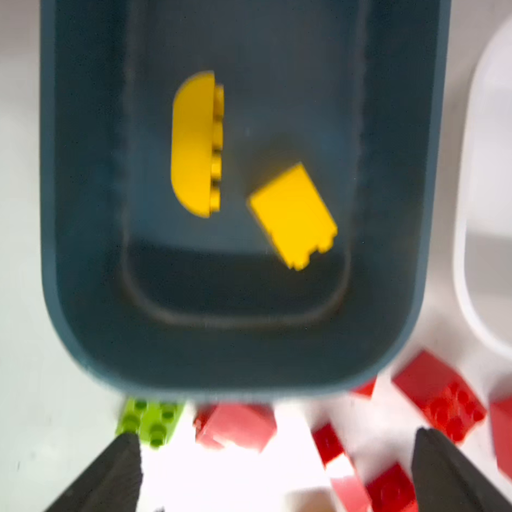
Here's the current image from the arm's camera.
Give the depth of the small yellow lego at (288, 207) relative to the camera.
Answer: Approx. 18.7 centimeters.
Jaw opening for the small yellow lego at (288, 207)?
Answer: Approx. 3.3 centimeters.
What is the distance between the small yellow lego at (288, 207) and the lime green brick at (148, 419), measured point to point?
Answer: Approx. 14.0 centimeters.
